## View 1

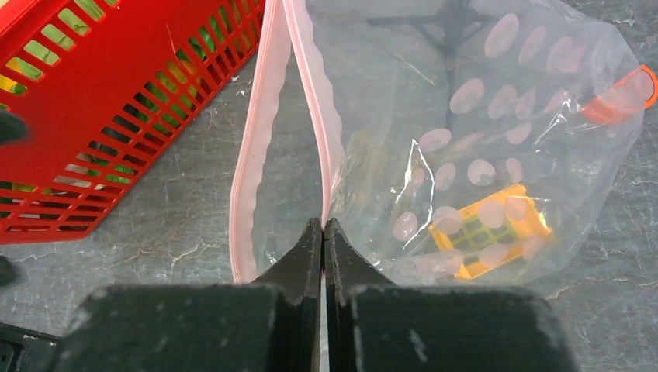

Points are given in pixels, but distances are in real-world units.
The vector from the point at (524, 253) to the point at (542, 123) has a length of fourteen centimetres.
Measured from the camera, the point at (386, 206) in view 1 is thirty-six centimetres away.
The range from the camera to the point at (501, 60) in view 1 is thirty-eight centimetres.
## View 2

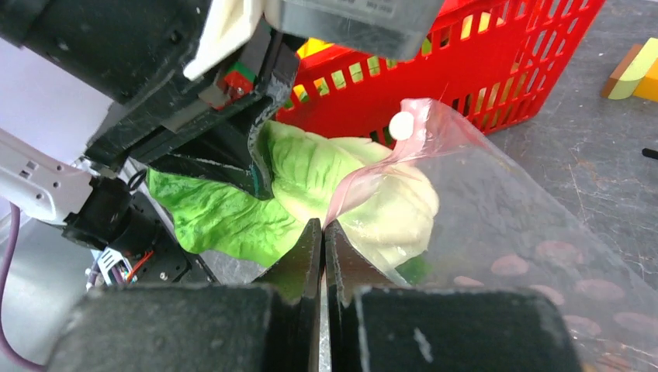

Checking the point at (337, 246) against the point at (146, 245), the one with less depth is the point at (337, 246).
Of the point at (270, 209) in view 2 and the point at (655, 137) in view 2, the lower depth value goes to the point at (270, 209) in view 2.
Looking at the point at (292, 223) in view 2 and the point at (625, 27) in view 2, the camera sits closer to the point at (292, 223) in view 2.
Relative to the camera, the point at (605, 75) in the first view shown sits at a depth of thirty-six centimetres.
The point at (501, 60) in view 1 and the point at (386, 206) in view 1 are twenty-two centimetres apart.
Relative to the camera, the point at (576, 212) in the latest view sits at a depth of thirty-six centimetres.
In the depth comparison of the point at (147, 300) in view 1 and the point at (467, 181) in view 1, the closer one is the point at (147, 300) in view 1.
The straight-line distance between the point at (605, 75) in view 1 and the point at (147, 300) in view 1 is forty-seven centimetres.
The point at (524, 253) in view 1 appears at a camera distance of thirty-three centimetres.
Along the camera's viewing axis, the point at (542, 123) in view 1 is thirty-six centimetres out.
